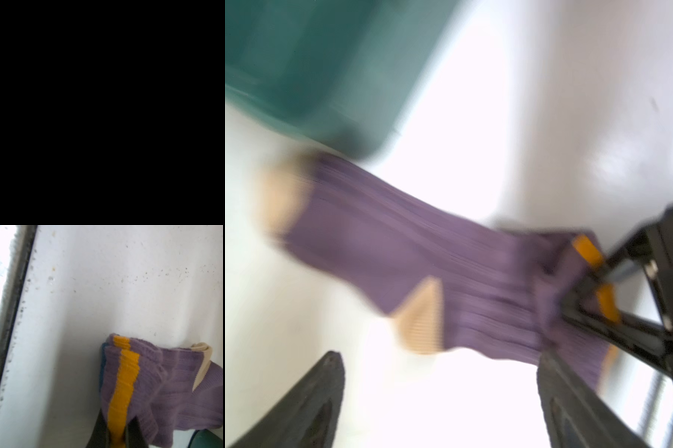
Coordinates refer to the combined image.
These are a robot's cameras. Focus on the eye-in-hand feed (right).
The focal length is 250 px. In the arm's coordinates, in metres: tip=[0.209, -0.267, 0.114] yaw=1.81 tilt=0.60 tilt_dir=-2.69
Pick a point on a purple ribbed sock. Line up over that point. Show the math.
Purple ribbed sock: at (394, 249)
Where the gripper would land: (457, 313)
Gap right in the image ≈ -0.046 m
Gap up in the image ≈ 0.043 m
Image right, in the arm's axes = (cos(yaw), sin(yaw)) = (cos(1.81), sin(1.81)) = (-0.237, 0.972)
Image up, in the arm's axes = (-sin(yaw), cos(yaw)) = (-0.972, -0.237)
Move = gap right × image right + gap up × image up = -0.046 × (-0.237, 0.972) + 0.043 × (-0.972, -0.237) = (-0.031, -0.055) m
Goal = tip + move = (0.209, -0.267) + (-0.031, -0.055) = (0.178, -0.322) m
Length of the move = √((-0.031)² + (-0.055)²) = 0.063 m
Already lined up (within 0.02 m)? 0.063 ≥ 0.02, so no
